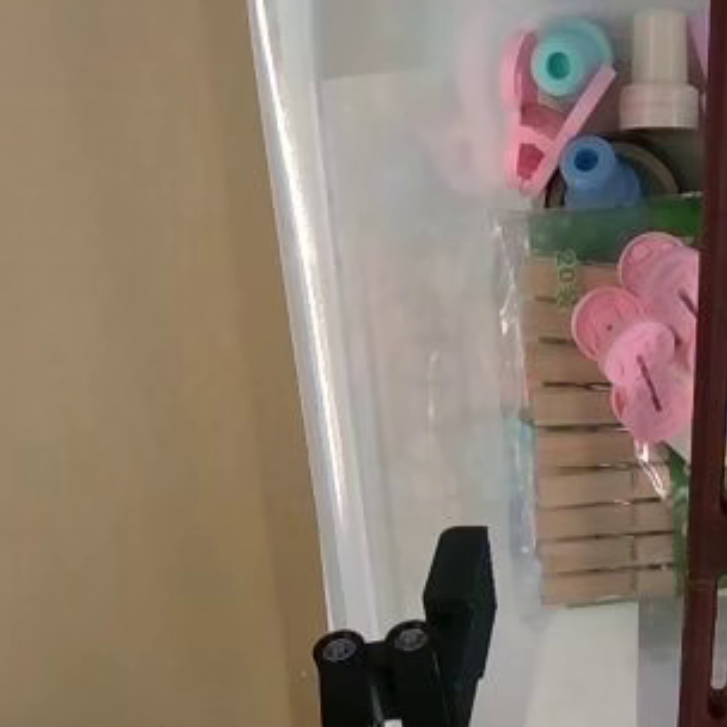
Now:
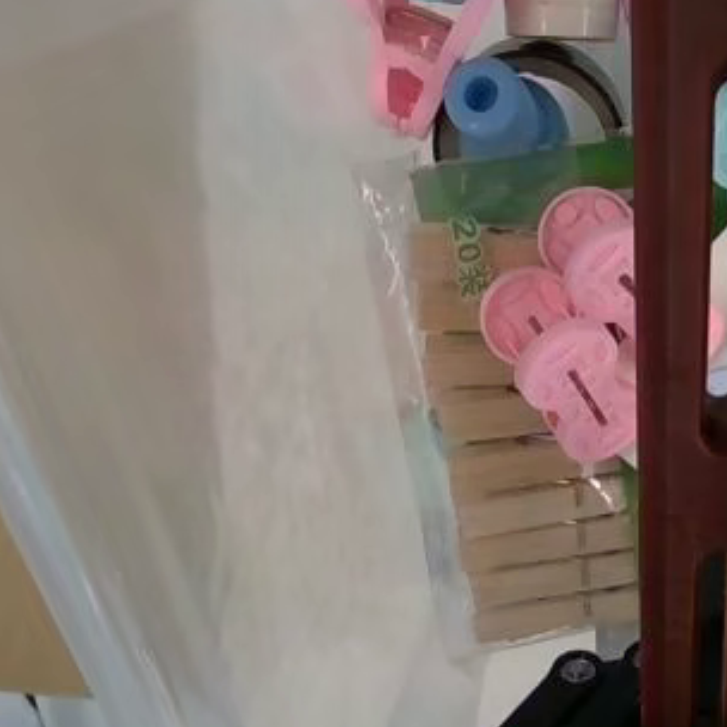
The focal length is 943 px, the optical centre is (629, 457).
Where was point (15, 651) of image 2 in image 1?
[153, 702]
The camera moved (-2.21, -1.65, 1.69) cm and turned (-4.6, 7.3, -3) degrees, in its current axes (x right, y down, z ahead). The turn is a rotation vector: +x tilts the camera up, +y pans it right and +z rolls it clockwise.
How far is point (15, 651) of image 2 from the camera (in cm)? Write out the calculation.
Match in image 1: (153, 702)
Lens distortion: too large to triangulate
Depth: about 44.2 cm
